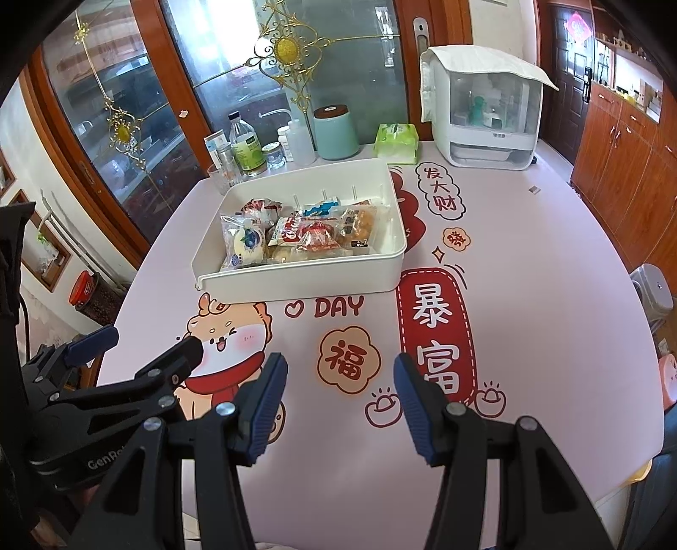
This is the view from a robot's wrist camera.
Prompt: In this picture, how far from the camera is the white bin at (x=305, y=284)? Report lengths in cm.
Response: roughly 34.5 centimeters

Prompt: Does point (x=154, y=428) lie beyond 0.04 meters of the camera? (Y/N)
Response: Y

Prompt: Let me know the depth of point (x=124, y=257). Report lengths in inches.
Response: roughly 42.7 inches

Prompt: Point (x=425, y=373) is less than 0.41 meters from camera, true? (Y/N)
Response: Y

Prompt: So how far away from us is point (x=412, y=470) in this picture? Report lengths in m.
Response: roughly 0.226 meters

